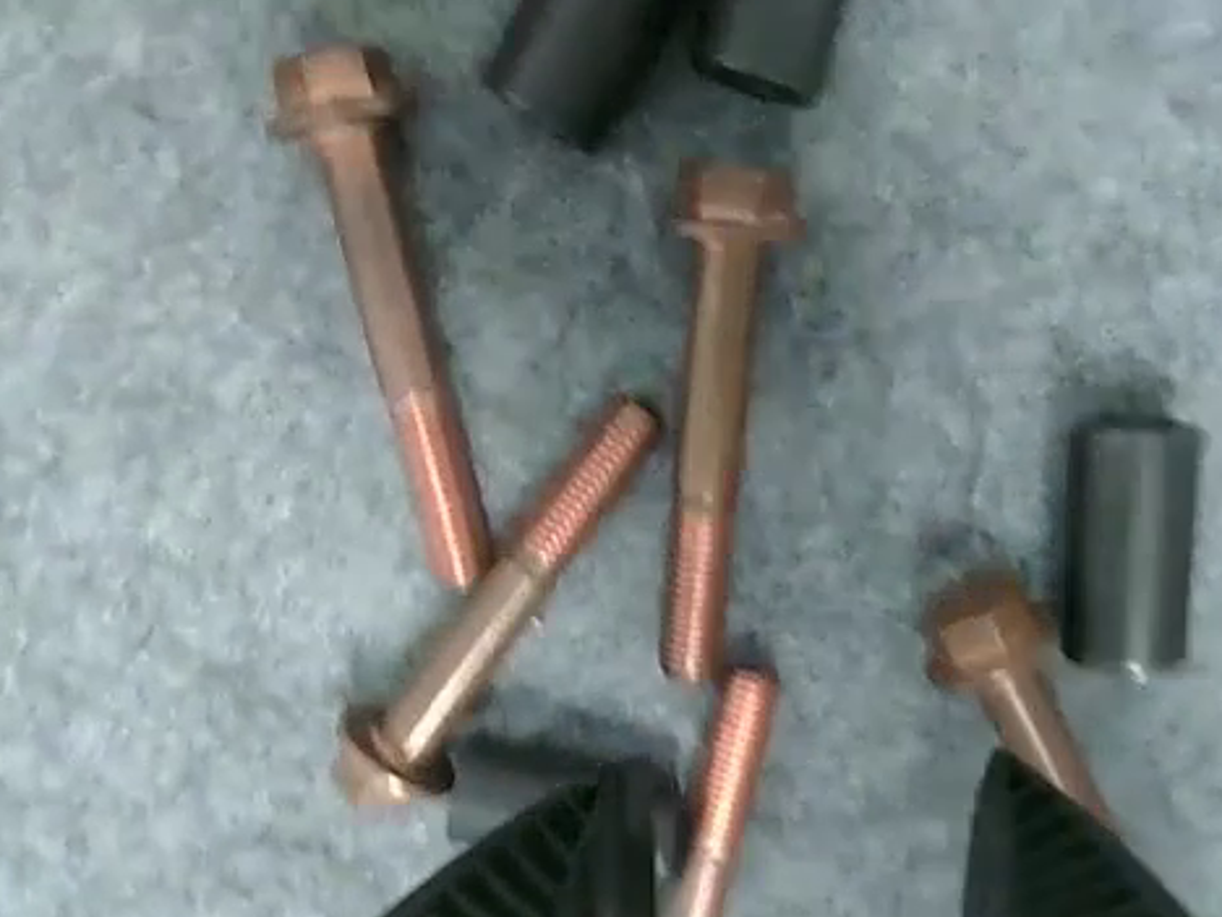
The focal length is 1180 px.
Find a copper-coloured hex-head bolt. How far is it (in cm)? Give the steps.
Pixel: (338, 92)
Edge pixels: (324, 47), (428, 565)
Size in pixels = √((428 - 324)² + (565 - 47)²) = 528 px
Real size ≈ 7.2 cm
Distance = focal length · real size / size in pixels = 1180 · 7.2 / 528 = 16.1 cm
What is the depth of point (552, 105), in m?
0.152
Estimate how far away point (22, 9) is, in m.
0.169
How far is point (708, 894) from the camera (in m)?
0.189
